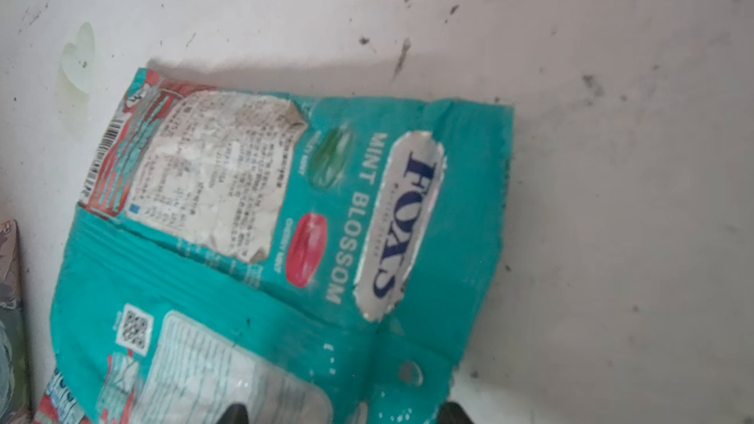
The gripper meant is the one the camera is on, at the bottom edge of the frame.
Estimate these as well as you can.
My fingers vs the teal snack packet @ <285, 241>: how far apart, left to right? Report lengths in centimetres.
left by 1.5
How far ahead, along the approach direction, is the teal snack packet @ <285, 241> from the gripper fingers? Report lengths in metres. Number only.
0.019
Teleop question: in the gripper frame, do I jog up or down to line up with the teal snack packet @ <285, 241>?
up
